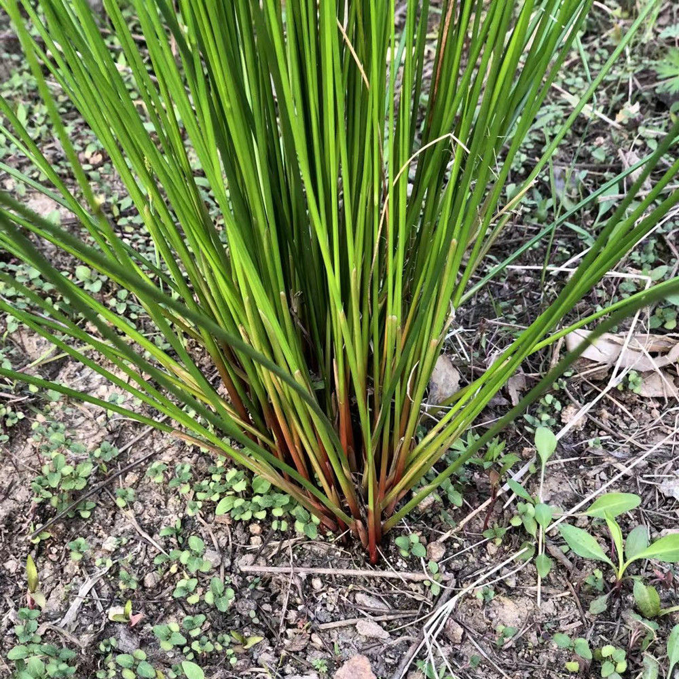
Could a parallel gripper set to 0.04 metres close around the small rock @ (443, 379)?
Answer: yep
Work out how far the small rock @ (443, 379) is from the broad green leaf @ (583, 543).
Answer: 0.135 metres
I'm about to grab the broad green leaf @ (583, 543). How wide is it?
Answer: 0.012 metres
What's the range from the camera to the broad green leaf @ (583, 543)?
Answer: 0.518 metres
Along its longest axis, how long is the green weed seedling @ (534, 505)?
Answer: 0.090 metres
